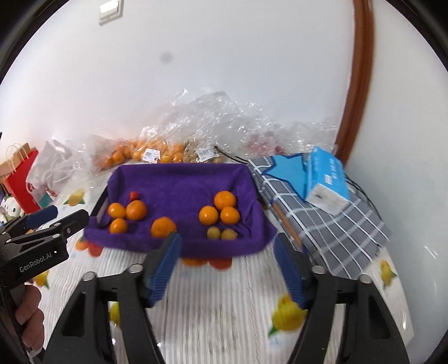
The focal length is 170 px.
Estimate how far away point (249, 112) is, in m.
0.469
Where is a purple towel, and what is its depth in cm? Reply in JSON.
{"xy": [175, 191], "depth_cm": 37.0}
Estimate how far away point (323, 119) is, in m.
0.497
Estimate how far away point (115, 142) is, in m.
0.432
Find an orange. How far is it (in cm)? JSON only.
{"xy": [207, 214], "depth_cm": 29.7}
